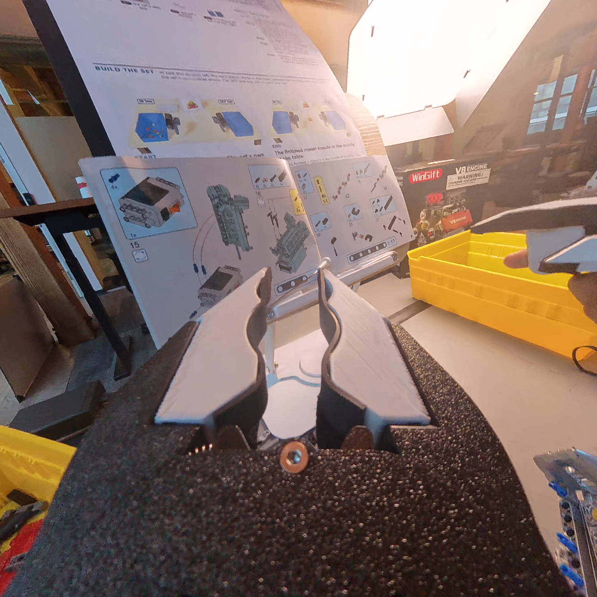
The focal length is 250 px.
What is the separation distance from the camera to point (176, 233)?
17.9 cm

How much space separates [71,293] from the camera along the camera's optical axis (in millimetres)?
1995

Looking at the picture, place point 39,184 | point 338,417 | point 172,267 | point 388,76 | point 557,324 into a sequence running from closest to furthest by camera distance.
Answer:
point 338,417, point 172,267, point 557,324, point 388,76, point 39,184

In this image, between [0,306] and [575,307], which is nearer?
[575,307]

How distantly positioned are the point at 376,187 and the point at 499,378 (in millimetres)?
300

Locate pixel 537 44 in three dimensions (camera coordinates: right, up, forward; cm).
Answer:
(188.4, 200.6, 197.7)

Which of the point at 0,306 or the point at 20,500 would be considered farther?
the point at 0,306

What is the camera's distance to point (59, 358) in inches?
74.34

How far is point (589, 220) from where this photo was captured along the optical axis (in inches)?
7.35

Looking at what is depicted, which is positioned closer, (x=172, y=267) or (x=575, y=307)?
(x=172, y=267)

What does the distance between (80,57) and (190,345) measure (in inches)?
10.85

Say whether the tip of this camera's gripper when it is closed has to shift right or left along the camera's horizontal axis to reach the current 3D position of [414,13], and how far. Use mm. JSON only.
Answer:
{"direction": "right", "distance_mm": 170}

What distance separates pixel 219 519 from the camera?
44mm

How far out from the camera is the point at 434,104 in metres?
0.547

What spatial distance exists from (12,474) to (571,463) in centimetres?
49.8

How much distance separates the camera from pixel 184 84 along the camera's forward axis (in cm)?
23.4

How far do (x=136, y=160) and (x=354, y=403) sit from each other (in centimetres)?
19.0

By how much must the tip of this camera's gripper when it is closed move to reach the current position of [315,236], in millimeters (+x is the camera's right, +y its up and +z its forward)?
(19, 55, 129)

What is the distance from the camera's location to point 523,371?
0.333 m

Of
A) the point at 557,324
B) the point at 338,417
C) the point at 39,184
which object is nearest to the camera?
the point at 338,417

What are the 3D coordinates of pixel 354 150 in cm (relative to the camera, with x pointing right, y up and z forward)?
(7.2, 19.1, 32.3)

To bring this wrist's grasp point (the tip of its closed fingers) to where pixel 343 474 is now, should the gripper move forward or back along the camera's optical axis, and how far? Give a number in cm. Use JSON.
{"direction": "back", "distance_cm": 10.3}

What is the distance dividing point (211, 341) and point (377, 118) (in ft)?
2.207

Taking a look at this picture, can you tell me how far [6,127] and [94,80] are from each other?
3700 mm

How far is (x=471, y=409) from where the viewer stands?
6.6cm

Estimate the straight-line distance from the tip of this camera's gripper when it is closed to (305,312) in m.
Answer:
0.407

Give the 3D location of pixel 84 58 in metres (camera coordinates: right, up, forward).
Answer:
(-0.172, 0.192, 0.201)
